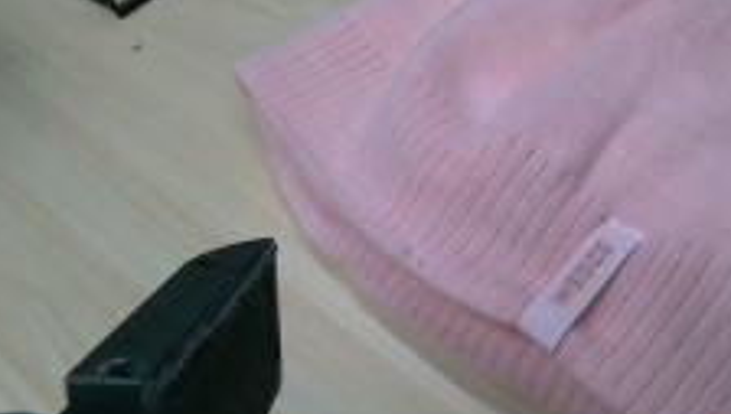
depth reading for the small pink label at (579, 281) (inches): 6.1
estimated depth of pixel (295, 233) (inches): 8.8
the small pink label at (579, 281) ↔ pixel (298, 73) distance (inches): 5.0
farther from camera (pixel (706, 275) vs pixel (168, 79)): pixel (168, 79)
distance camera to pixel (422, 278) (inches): 6.8
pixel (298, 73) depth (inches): 9.5
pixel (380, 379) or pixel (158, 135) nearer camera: pixel (380, 379)
